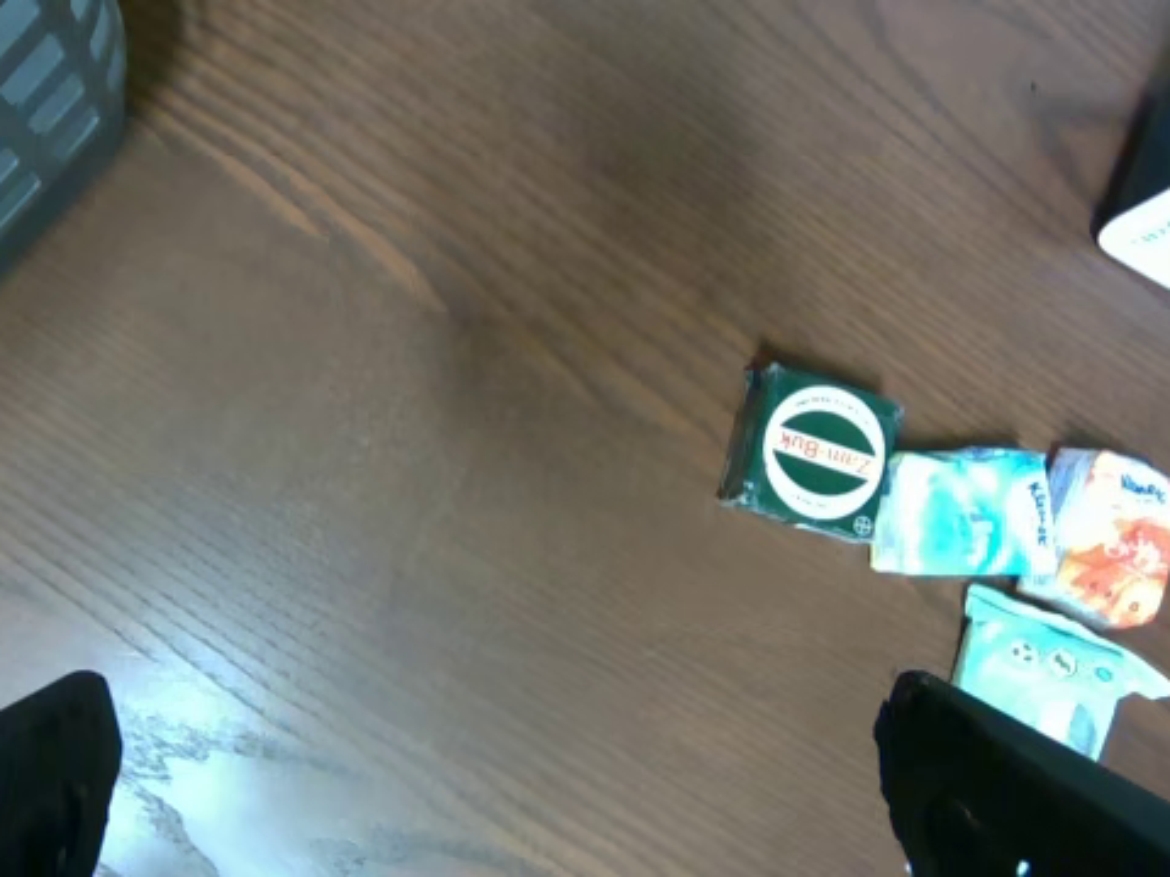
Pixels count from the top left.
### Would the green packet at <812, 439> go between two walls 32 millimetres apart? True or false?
false

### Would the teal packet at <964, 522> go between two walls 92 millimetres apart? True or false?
true

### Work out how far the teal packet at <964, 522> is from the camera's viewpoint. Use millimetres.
332 millimetres

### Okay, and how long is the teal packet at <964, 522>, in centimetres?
7.4 centimetres

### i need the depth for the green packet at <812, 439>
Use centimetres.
33.1 centimetres

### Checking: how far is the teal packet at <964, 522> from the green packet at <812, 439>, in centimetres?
7.4 centimetres

